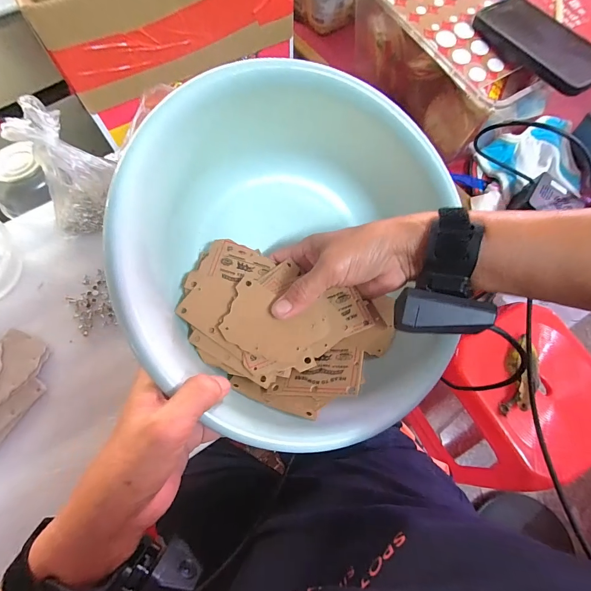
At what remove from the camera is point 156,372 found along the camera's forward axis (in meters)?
0.215

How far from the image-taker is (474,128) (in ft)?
1.478

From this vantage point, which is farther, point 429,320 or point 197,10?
point 197,10

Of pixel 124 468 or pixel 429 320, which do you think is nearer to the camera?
pixel 124 468

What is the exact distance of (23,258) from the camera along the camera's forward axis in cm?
40.5

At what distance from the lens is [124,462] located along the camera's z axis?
0.179 m

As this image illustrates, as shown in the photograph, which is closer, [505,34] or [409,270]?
[409,270]

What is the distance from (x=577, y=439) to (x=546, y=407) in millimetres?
74

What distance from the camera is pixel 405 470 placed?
0.384 m

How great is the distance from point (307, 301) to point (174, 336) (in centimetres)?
11.0

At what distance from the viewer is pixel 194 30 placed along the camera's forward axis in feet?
1.304

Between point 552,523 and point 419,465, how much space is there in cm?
93.1

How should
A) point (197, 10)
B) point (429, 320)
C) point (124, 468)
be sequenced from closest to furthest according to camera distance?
point (124, 468) < point (429, 320) < point (197, 10)

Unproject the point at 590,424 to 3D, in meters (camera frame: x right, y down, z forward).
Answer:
(0.571, 0.250, 0.619)

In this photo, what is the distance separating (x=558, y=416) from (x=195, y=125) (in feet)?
2.640

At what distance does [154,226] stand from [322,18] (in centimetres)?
58.5

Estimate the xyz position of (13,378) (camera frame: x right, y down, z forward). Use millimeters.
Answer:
(-305, 91, 358)

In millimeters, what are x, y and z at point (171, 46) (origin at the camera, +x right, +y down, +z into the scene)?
(-144, -288, 401)

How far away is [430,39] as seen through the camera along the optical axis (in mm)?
431

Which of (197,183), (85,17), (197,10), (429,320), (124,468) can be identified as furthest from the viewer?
(197,10)

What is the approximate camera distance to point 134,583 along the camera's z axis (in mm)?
195

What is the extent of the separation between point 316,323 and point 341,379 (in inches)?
2.11

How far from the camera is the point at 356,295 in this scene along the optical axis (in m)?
0.301
